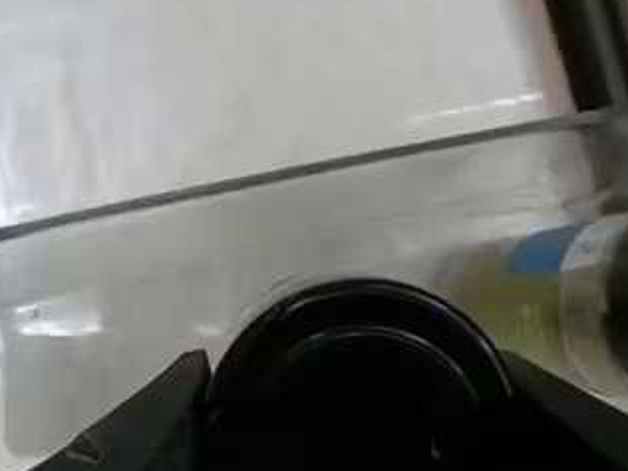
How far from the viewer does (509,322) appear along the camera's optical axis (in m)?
0.166

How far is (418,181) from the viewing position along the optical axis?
22.9 centimetres

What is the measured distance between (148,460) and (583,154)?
0.220 metres

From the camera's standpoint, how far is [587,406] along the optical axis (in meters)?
0.083

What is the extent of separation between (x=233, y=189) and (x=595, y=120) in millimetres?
137

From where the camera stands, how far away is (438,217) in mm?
229

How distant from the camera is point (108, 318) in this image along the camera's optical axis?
7.83 inches

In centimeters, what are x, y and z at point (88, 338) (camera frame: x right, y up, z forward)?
(-7.0, -3.2, 19.7)

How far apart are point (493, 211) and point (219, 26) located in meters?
0.114

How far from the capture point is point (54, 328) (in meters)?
0.195

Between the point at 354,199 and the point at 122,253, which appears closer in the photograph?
the point at 122,253

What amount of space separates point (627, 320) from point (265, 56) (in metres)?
0.143

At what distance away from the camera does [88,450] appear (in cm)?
7.0

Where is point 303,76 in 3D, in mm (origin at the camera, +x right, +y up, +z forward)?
(-4, 54, 224)

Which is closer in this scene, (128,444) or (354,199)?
(128,444)

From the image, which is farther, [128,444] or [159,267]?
[159,267]

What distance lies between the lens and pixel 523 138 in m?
0.241

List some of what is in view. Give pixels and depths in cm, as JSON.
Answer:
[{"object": "black-lidded jar", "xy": [360, 434], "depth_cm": 8.7}]
